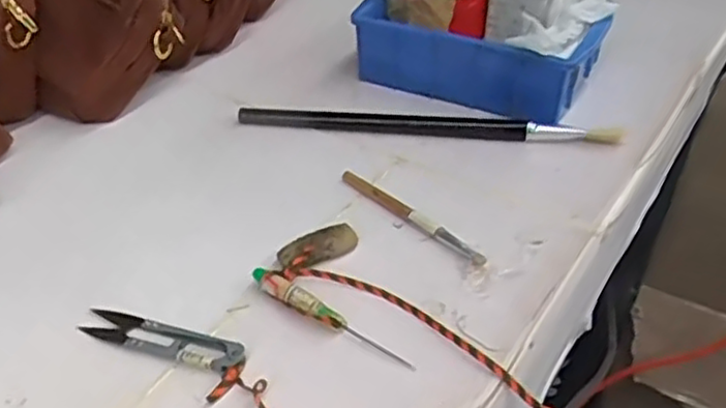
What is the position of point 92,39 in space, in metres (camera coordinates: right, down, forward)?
(-0.219, -0.133, 0.601)

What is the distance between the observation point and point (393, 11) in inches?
25.64

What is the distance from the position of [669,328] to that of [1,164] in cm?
81.3

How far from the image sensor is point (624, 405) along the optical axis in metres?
1.090

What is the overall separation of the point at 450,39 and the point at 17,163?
0.350 meters

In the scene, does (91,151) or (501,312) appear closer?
(501,312)

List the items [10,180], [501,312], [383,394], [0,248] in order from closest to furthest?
[383,394] → [501,312] → [0,248] → [10,180]

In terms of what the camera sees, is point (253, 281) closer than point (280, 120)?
Yes

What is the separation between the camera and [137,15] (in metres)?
0.591

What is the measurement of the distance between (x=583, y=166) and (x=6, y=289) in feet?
1.346

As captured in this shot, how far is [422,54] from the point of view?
0.606m

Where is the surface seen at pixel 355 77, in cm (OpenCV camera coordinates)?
(-0.7, -11.3, 66.1)

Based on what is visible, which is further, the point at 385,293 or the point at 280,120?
the point at 280,120

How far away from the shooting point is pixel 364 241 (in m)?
0.484

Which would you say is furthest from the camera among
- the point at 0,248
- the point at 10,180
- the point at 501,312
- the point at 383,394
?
the point at 10,180

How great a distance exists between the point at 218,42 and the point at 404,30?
0.665 ft

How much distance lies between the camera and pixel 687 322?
958mm

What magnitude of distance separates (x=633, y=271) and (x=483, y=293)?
635mm

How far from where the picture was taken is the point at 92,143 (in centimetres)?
59.2

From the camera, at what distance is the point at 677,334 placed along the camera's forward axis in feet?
3.167

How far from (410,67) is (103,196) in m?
0.266

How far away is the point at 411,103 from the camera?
64.8 cm

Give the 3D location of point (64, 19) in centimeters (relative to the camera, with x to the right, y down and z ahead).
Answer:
(-24.8, -15.3, 61.7)
